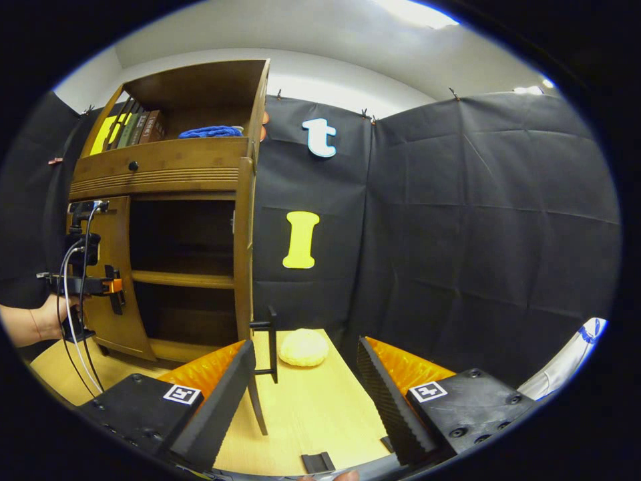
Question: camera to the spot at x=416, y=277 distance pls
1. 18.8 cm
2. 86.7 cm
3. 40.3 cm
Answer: 2.

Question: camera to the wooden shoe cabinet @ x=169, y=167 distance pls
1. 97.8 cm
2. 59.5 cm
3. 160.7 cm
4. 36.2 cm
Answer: 4.

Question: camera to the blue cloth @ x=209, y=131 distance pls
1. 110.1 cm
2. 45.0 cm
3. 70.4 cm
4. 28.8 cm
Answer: 2.

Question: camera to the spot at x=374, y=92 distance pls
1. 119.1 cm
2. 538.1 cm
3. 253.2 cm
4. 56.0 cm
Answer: 1.

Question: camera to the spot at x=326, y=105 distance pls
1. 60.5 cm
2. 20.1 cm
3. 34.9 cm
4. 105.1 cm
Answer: 4.

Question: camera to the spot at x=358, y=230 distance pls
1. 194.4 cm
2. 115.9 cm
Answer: 2.

